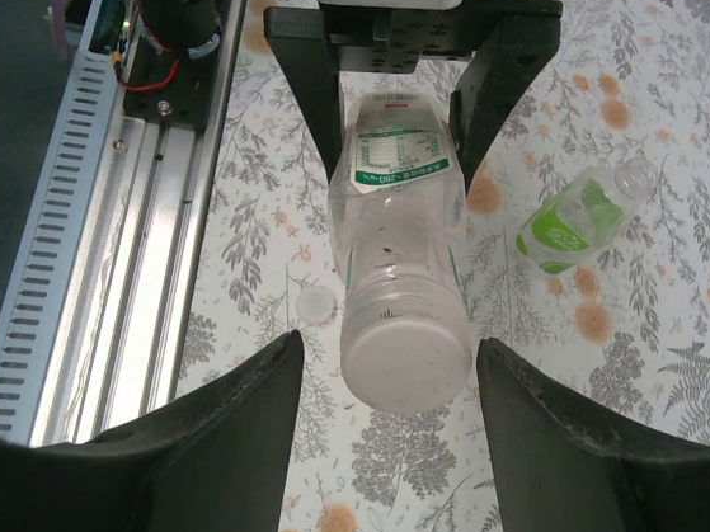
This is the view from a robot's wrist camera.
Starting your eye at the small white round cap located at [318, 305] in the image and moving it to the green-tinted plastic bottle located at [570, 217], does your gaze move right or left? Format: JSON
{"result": "right"}
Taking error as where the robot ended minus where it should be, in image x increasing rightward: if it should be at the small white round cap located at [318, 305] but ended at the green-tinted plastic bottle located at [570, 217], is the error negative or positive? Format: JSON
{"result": "positive"}
